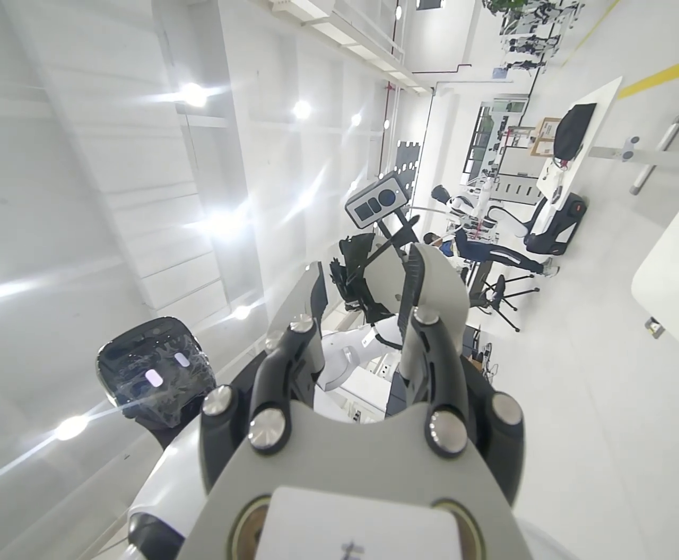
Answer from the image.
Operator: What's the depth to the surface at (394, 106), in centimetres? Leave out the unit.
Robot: 683.9
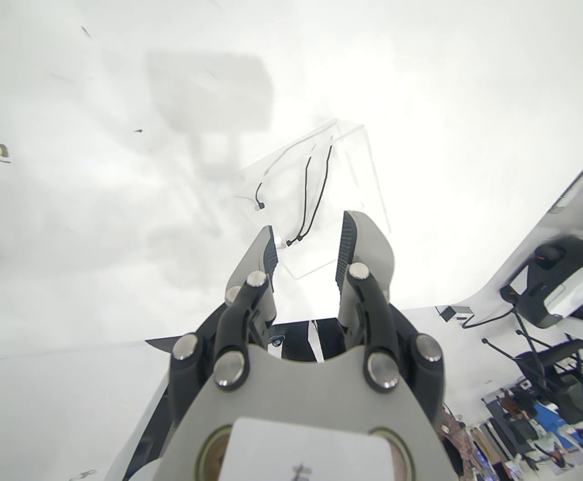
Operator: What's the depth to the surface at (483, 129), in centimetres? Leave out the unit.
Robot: 18.4
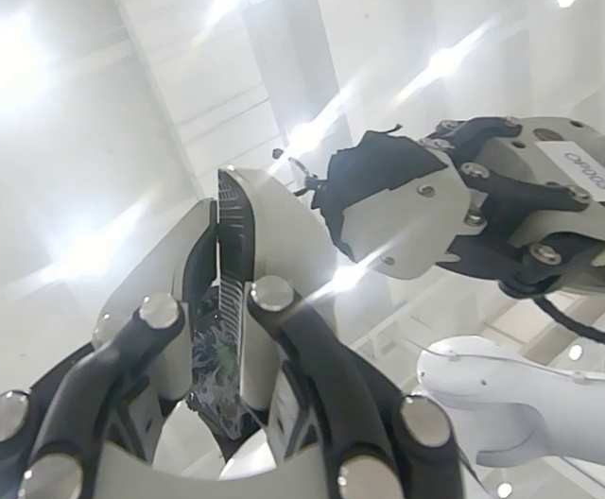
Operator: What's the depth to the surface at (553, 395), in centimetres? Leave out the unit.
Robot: 54.7
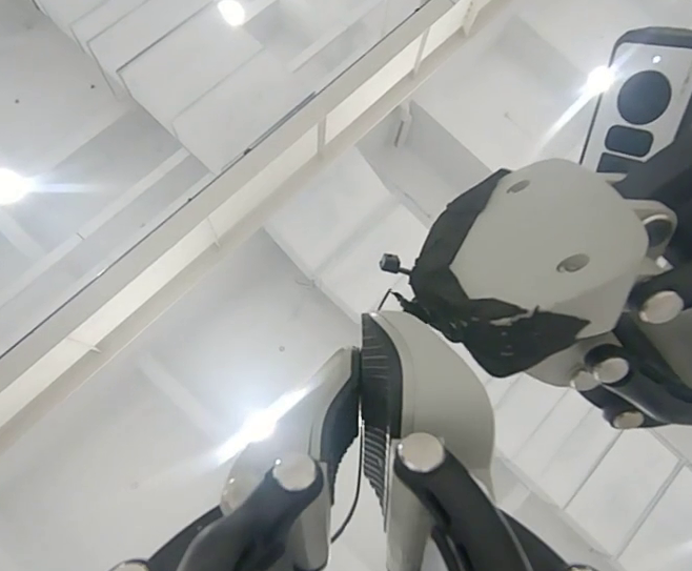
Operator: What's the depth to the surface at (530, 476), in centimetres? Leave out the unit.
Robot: 287.2
